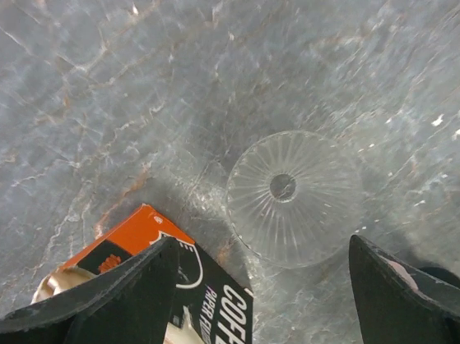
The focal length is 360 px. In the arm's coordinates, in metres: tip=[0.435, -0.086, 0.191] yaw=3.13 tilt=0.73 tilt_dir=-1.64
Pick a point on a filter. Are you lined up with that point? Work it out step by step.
Filter: at (293, 185)
Where the gripper would land if lowered straight down: (254, 193)
Error right in the image ≈ 0.037 m
Error up in the image ≈ 0.003 m
Image right, in the arm's axes = (cos(yaw), sin(yaw)) = (cos(3.13), sin(3.13)) = (-1.000, 0.012)
Image up, in the arm's axes = (-sin(yaw), cos(yaw)) = (-0.012, -1.000)
Move = error right × image right + error up × image up = 0.037 × (-1.000, 0.012) + 0.003 × (-0.012, -1.000) = (-0.037, -0.003) m
Goal = tip + move = (0.435, -0.086) + (-0.037, -0.003) = (0.398, -0.089) m
Length of the move = √((-0.037)² + (-0.003)²) = 0.037 m
Lined up (within 0.02 m)? 0.037 ≥ 0.02, so no
